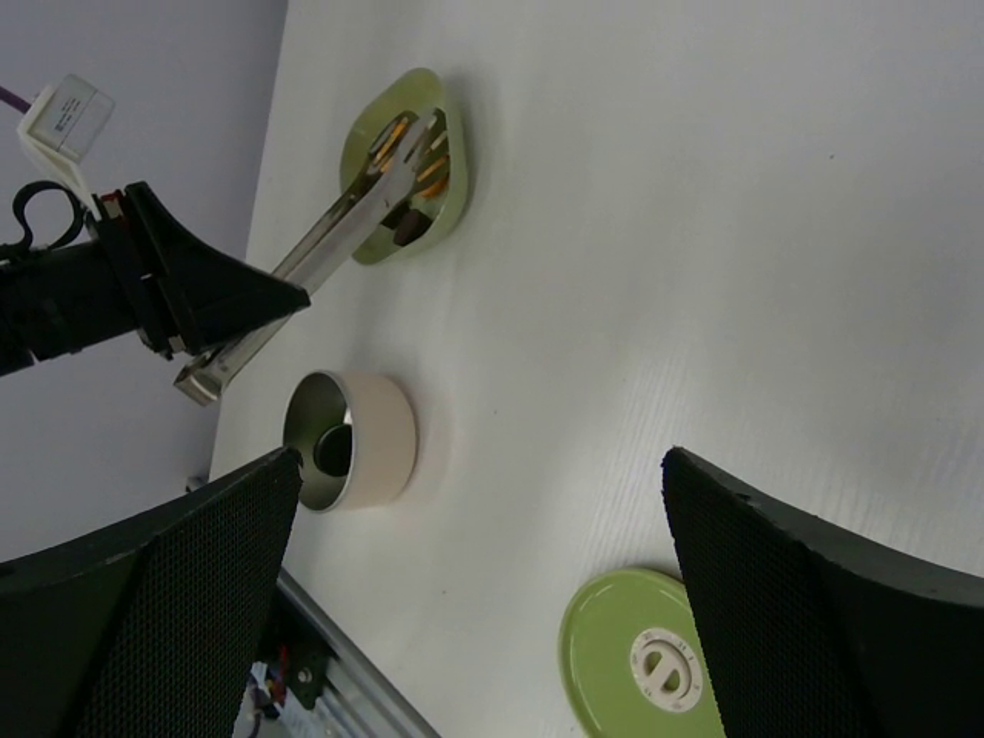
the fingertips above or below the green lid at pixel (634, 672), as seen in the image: Above
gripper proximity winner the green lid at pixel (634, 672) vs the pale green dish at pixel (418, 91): The green lid
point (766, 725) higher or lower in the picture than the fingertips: Lower
